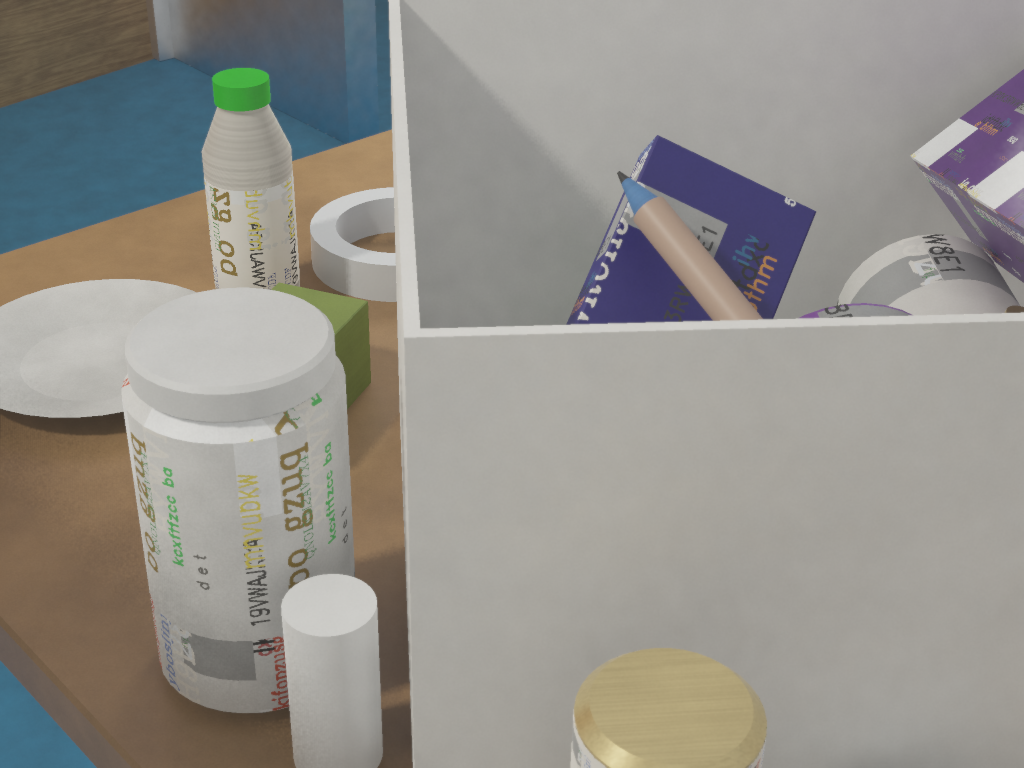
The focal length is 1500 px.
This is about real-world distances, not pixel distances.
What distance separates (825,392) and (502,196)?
1.025 ft

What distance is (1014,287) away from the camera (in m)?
0.763

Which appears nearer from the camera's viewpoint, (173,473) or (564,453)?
(564,453)

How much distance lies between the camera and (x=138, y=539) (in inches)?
26.90

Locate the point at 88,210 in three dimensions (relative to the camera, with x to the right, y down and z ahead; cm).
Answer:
(-78.9, -32.3, 279.9)

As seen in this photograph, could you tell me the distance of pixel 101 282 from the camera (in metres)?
0.859

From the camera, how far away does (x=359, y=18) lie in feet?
9.686

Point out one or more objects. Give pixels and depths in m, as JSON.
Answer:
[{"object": "bottle", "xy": [249, 186], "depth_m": 0.809}, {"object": "plate", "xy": [73, 345], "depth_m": 0.819}]

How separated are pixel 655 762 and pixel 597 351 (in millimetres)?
111

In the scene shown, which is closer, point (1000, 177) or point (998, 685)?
point (998, 685)

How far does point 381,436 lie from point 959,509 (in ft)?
1.191

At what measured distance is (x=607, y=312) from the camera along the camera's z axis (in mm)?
548

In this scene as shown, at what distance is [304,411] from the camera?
528 mm

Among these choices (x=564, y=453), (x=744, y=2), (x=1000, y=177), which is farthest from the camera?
(x=744, y=2)

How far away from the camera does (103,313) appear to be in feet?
2.768

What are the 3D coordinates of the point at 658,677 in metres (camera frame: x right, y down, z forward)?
(0.041, 0.082, 0.420)

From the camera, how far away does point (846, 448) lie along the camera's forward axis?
43.9 centimetres

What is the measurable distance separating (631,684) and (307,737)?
177 millimetres
